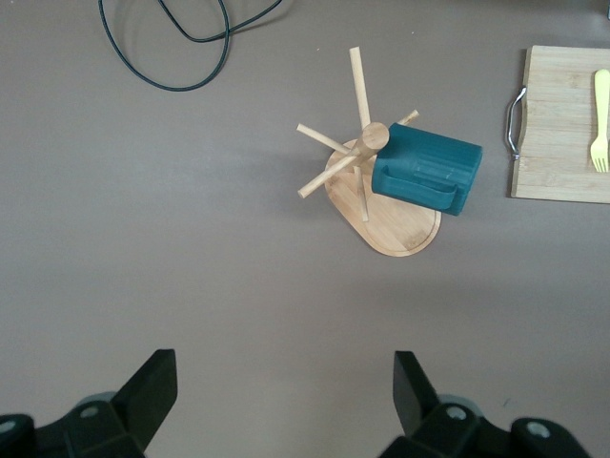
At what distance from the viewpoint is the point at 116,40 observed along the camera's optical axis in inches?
24.26

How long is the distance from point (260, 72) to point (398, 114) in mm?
241

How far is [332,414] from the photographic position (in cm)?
66.1

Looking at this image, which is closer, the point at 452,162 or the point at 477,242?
the point at 452,162

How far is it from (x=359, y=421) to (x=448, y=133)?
52.6 cm

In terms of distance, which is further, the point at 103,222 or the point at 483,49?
the point at 103,222

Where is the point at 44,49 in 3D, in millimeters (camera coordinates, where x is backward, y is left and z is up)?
(-619, 445, 311)

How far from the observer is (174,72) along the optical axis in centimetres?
61.9

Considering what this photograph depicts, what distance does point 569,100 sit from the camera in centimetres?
58.4

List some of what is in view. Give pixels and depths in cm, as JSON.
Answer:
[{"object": "cup", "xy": [424, 169], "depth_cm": 37.1}]

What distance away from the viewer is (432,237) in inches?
24.33

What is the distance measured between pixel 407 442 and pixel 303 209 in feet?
1.817

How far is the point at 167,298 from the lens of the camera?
65.2cm

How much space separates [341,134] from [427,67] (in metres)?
0.177

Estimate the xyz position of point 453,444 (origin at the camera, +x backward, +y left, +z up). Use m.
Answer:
(-0.090, -0.036, -0.052)

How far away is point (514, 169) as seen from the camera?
0.606 meters

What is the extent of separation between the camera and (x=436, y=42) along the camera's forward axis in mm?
601

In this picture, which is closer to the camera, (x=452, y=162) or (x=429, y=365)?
(x=452, y=162)
